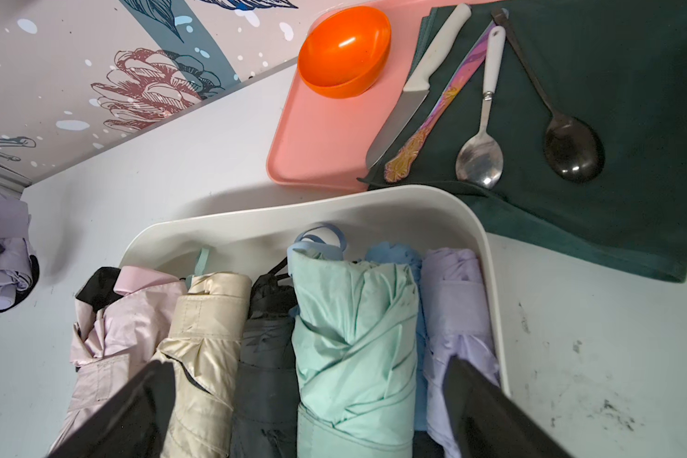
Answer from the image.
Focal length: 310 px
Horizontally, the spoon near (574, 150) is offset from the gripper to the right.
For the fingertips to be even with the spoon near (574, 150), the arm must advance 185 millimeters.
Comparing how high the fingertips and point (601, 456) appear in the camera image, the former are higher.
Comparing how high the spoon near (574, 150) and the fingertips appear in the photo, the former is higher.
